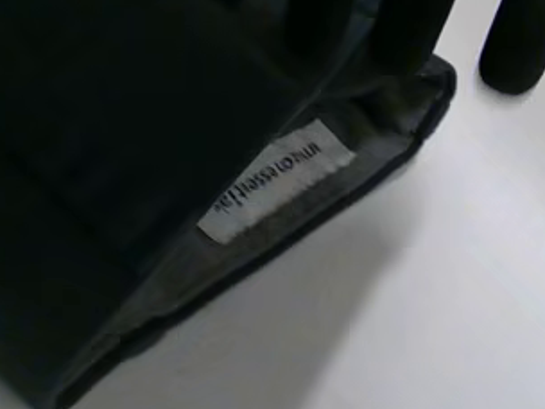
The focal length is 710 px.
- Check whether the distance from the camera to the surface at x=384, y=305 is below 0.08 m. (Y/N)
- N
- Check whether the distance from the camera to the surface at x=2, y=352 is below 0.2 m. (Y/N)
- Y
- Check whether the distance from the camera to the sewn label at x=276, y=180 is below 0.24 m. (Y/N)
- Y
